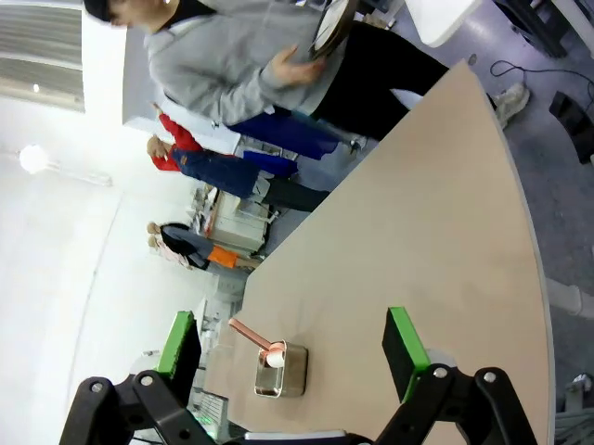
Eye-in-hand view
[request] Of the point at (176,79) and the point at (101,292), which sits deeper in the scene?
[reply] The point at (101,292)
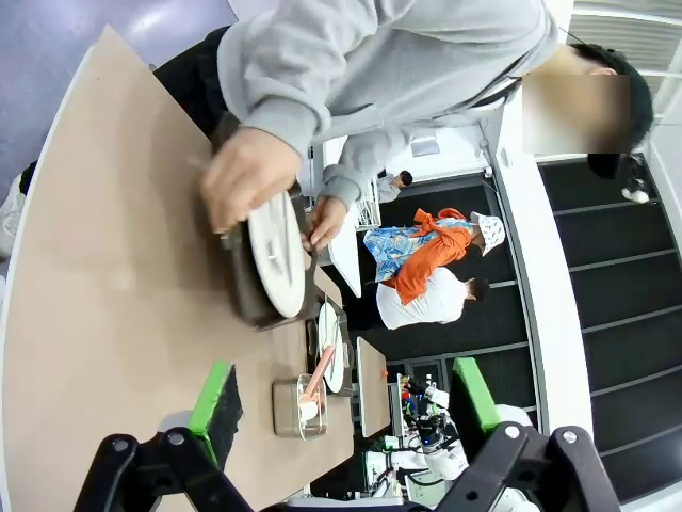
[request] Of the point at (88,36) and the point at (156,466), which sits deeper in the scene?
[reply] The point at (88,36)
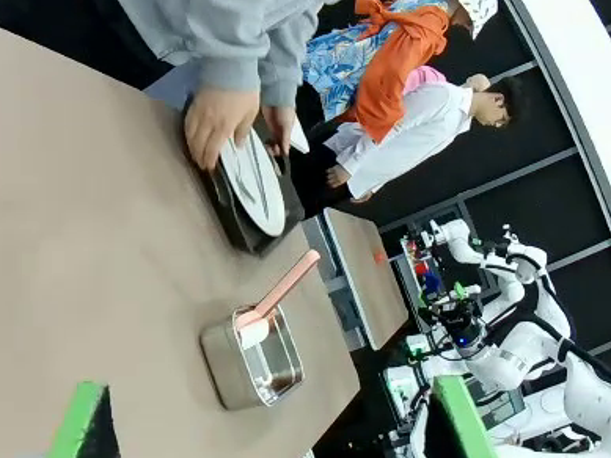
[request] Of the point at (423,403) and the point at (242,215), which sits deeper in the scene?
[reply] The point at (423,403)
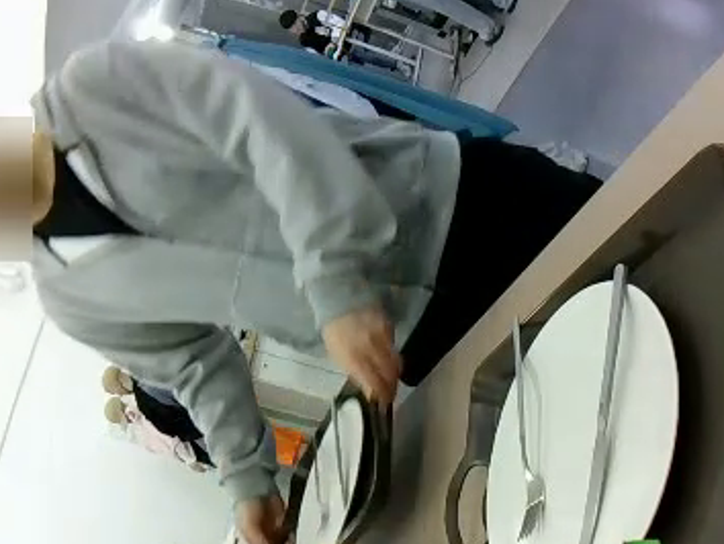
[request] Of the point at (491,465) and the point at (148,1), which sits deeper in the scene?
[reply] The point at (148,1)
